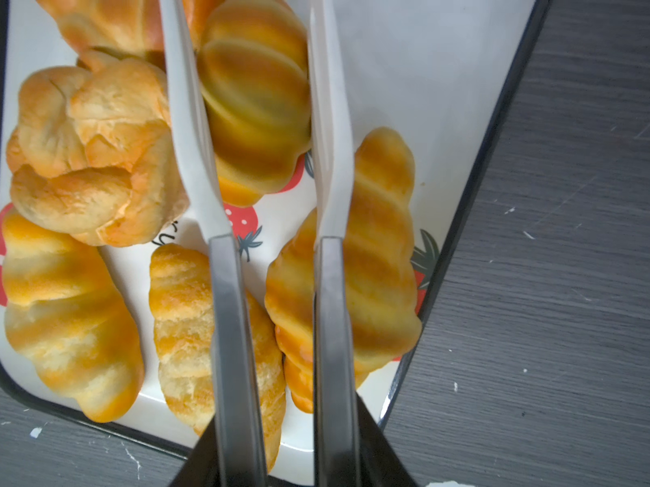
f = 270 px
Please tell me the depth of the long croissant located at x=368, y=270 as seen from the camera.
Roughly 12.4 cm.

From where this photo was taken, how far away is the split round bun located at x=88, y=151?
Roughly 11.6 cm.

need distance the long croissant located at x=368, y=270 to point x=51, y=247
Roughly 17.1 cm.

